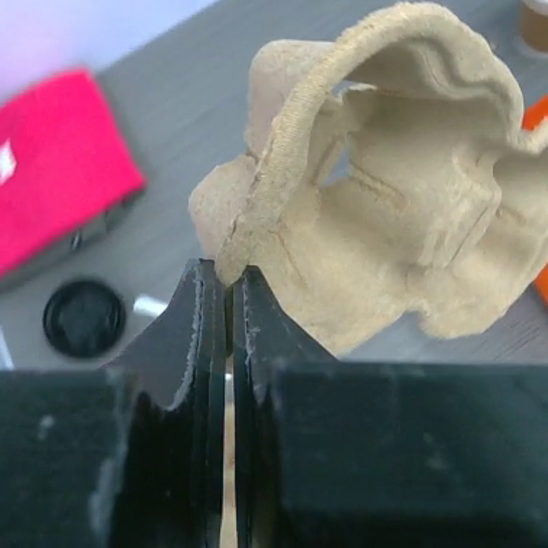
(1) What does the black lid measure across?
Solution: It measures about 9.0 cm.
